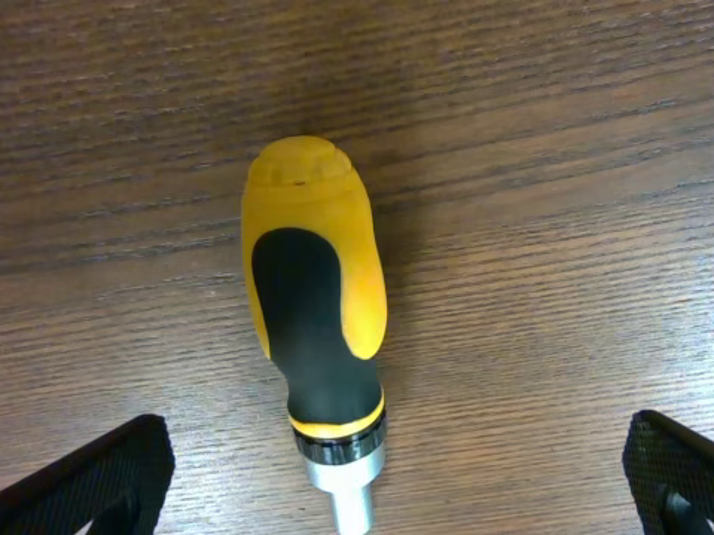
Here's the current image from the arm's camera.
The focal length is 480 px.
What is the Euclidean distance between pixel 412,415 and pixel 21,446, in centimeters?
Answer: 11.5
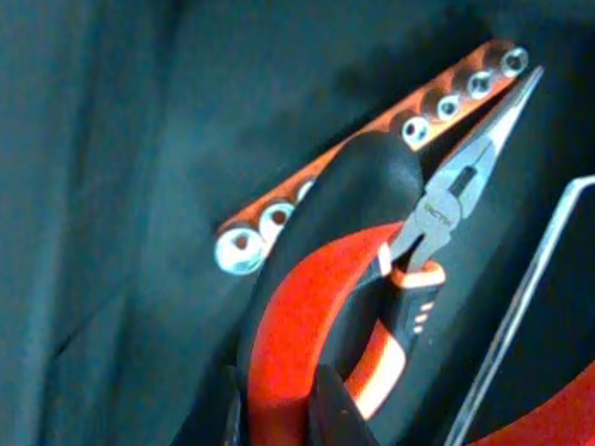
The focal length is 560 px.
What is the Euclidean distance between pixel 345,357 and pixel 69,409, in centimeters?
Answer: 10.2
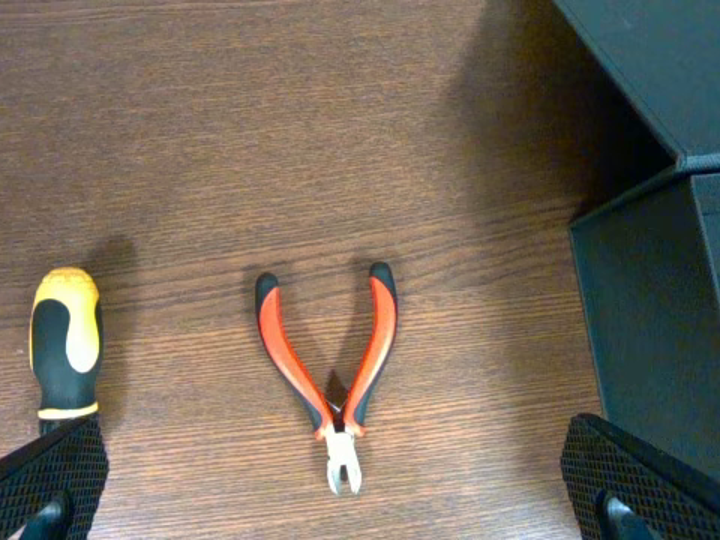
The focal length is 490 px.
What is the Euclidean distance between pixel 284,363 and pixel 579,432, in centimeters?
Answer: 15.5
